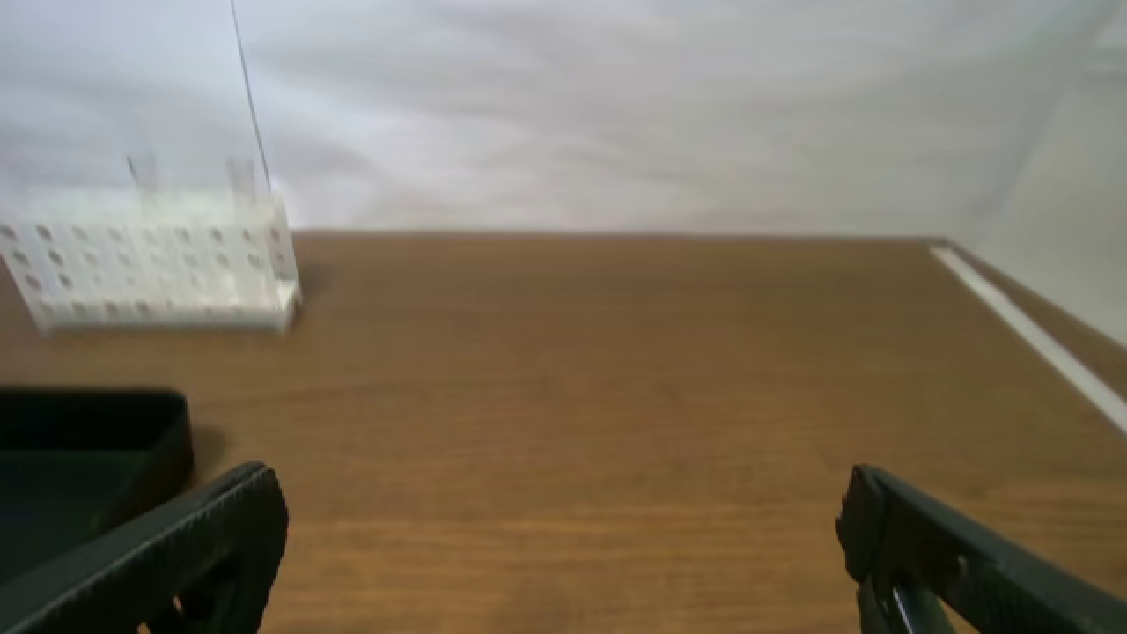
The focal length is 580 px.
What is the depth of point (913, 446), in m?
0.374
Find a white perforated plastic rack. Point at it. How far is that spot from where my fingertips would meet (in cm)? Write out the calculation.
Where the fingertips would meet: pixel (562, 500), depth ≈ 9.9 cm
White perforated plastic rack: pixel (124, 256), depth ≈ 41.0 cm
Forward = object depth - fingertip depth = 41.0 - 9.9 = 31.1 cm
Right of the fingertips ≈ -31.3 cm
Down from the fingertips ≈ -7.8 cm
Total distance = sqrt(forward^2 + right^2 + down^2) = sqrt(31.1^2 + (-31.3)^2 + (-7.8)^2) = 44.8 cm
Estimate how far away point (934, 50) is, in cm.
58.2
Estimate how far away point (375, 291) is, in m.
0.508
